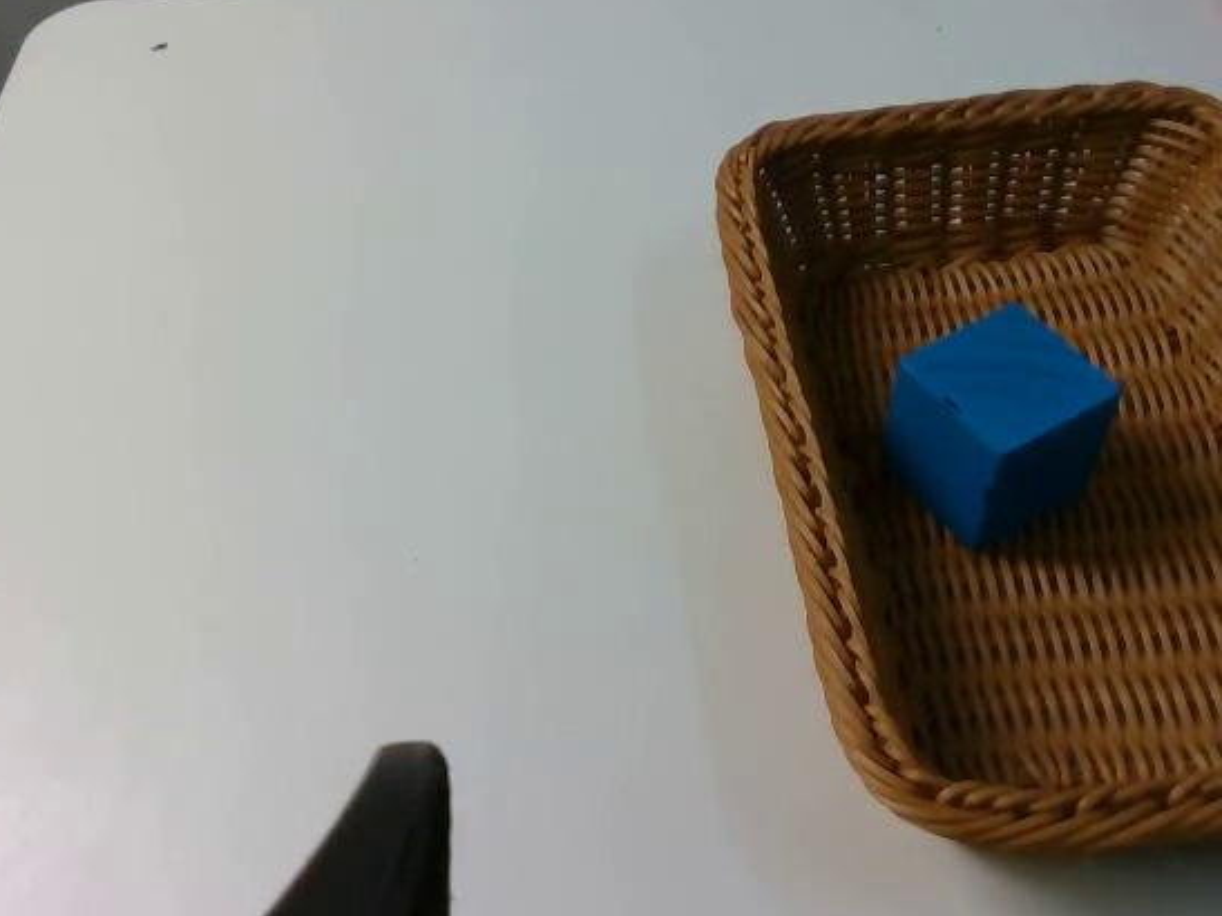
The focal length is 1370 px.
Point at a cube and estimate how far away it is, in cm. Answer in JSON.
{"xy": [999, 421], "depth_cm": 43.3}
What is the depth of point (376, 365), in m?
0.573
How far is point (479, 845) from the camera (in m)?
0.424
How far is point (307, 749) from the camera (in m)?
0.453
